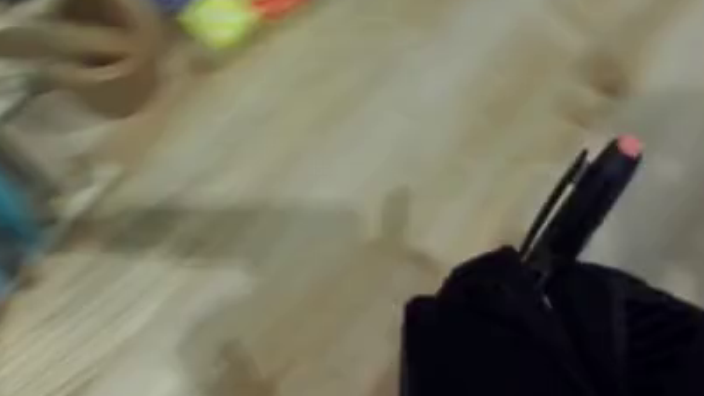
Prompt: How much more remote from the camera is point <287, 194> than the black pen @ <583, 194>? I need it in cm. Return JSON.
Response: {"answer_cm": 19.9}

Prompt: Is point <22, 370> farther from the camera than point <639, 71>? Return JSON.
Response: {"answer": false}

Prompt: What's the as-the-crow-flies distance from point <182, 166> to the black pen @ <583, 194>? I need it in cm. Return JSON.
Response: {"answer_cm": 25.7}

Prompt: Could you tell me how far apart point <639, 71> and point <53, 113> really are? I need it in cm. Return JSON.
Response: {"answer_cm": 38.5}

